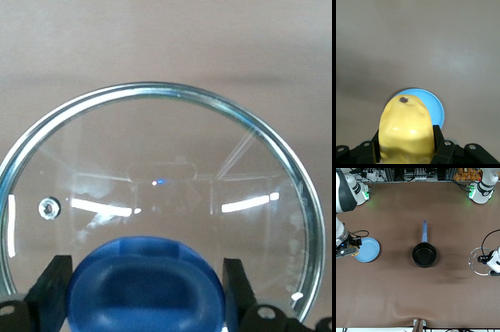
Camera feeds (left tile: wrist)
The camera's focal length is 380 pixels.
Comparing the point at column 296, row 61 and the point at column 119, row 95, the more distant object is the point at column 296, row 61.
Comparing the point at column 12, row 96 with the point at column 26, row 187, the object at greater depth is the point at column 12, row 96.
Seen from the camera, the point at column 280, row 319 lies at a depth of 11.2 cm.
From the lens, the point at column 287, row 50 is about 33.6 cm away.
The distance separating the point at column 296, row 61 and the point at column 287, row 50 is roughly 1.3 cm.
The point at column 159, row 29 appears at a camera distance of 33.2 cm.
